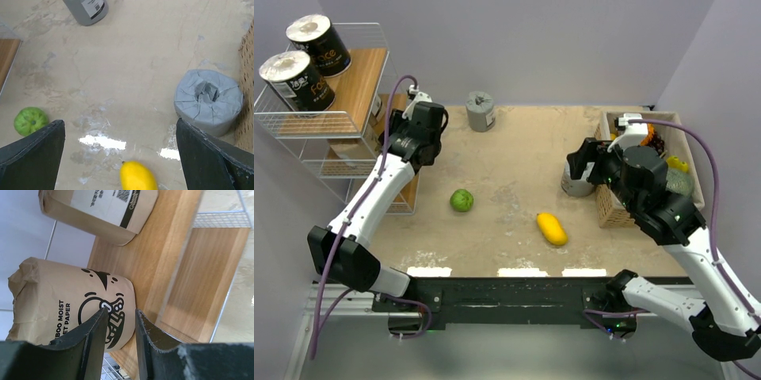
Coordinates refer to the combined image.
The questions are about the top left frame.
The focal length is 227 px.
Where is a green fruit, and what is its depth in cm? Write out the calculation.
Pixel: (31, 121)
Edges: (15, 128), (43, 111)
Size in pixels = sqrt((43 - 15)^2 + (128 - 111)^2) = 33 px
True size: about 7.2 cm
Distance = focal length * true size / size in pixels = 227 * 7.2 / 33 = 49.5 cm
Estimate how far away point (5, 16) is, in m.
0.792
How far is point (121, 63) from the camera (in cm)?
58.9
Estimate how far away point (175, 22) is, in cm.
59.5
